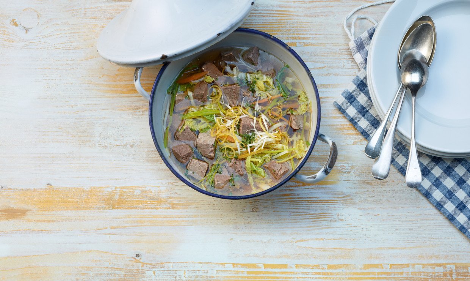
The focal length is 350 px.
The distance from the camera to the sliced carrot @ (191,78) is four hundred fifty-two millimetres.
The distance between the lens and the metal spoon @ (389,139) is four hundred twenty-four millimetres.
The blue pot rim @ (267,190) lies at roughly three hundred ninety-three millimetres from the camera.
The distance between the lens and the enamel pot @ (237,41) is four hundred forty-eight millimetres.
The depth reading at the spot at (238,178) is four hundred thirty-two millimetres.
